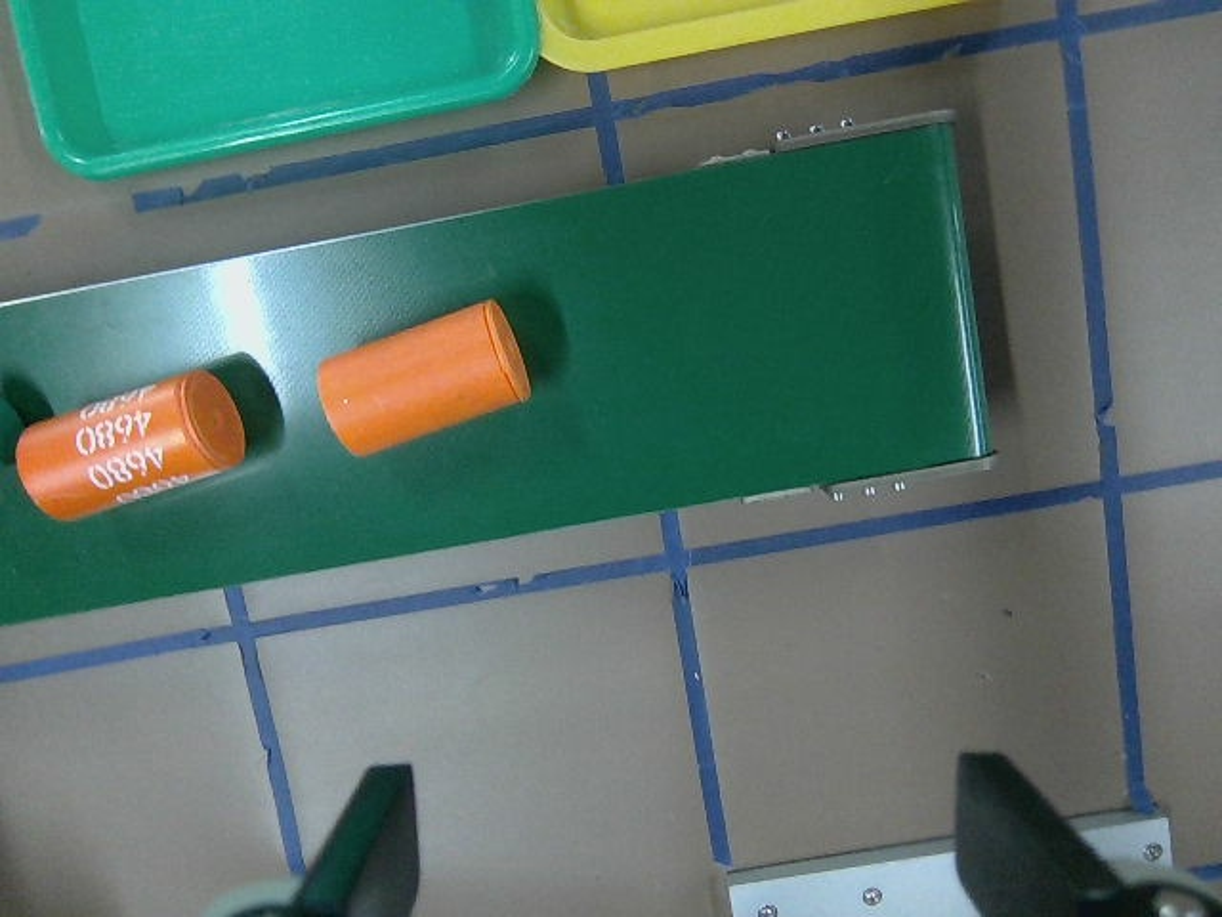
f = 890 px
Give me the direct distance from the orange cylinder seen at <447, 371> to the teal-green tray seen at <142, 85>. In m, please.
0.241m
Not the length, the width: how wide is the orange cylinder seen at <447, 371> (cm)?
I'd say 4.4cm.
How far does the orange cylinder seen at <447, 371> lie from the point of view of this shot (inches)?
Around 14.8in.
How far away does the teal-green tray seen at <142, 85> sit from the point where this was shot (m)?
About 0.450m.
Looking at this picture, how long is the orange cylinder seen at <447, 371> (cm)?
8.7cm or so.
